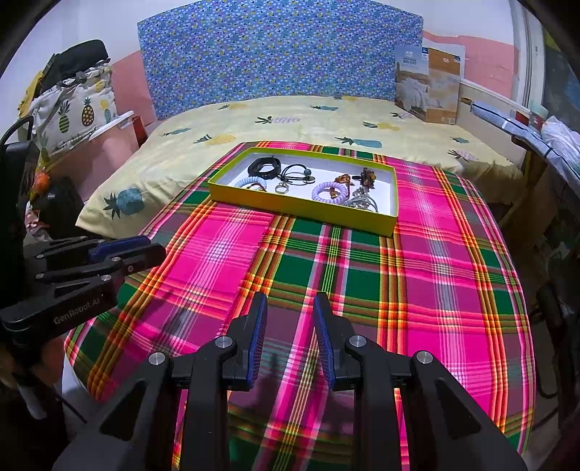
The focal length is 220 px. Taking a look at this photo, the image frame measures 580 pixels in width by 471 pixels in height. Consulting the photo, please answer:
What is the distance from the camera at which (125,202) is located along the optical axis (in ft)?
1.83

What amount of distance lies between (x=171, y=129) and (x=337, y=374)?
1.29 meters

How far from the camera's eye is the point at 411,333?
0.18m

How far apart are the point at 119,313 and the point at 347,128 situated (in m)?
0.95

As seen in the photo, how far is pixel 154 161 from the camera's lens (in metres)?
0.66

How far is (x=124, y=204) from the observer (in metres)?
0.56

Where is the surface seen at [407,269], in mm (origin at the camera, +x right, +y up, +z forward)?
(139, -31, 233)

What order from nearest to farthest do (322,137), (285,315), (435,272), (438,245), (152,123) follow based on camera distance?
(285,315), (435,272), (438,245), (322,137), (152,123)

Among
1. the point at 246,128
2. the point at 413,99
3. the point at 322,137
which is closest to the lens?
the point at 322,137

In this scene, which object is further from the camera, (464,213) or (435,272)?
(464,213)

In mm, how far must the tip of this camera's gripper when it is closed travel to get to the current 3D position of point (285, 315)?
83

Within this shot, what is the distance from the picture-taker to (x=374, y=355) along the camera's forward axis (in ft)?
0.22

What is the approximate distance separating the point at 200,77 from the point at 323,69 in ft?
2.65

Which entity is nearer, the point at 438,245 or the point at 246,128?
the point at 438,245

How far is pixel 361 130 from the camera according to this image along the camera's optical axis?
808 mm

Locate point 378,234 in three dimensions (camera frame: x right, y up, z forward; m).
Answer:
(0.118, 0.011, 0.277)

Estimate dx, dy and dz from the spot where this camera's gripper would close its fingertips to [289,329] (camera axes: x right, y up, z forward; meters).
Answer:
(-0.001, -0.043, 0.066)

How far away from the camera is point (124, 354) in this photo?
0.538ft

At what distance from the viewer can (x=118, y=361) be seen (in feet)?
0.52

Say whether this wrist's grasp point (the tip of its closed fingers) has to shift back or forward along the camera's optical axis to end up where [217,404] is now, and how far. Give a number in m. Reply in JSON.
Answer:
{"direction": "back", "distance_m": 0.081}

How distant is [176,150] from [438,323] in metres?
0.89

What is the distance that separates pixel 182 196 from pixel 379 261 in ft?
1.10

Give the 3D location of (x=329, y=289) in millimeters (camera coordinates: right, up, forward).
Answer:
(42, -48, 225)

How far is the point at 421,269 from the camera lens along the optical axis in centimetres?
23.1

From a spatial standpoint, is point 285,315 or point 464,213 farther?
point 464,213

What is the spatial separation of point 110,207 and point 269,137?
61.3 cm

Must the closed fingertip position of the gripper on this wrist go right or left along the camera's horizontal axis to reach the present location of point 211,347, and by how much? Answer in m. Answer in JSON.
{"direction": "left", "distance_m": 0.029}
